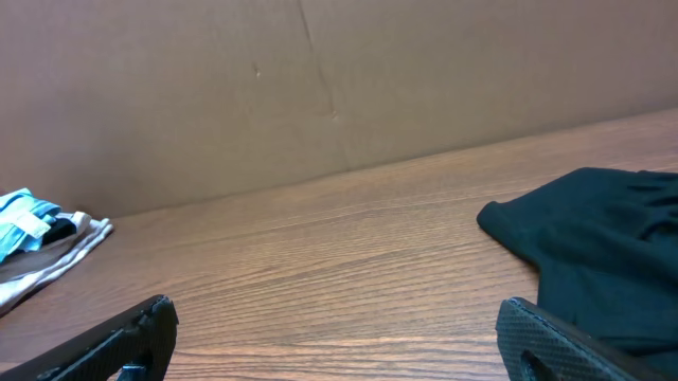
The lateral move that lines the hand up with the black garment at x=593, y=254 is 224 millimeters to the right.
The remaining forward travel before the fingers are even with the black garment at x=593, y=254 is 177 millimeters.
